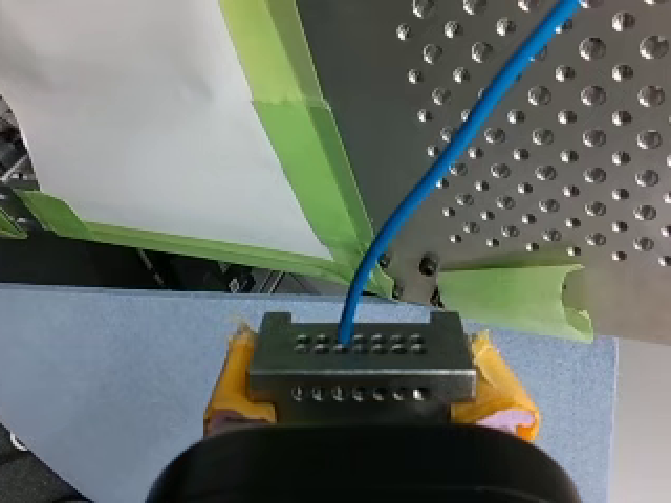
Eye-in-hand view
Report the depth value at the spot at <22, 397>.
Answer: The spot at <22, 397> sits about 26.3 in away.
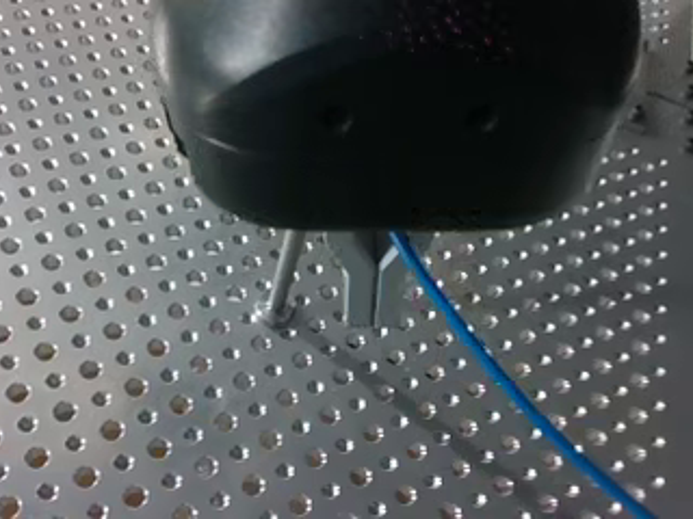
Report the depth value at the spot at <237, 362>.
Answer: The spot at <237, 362> sits about 11.3 in away.
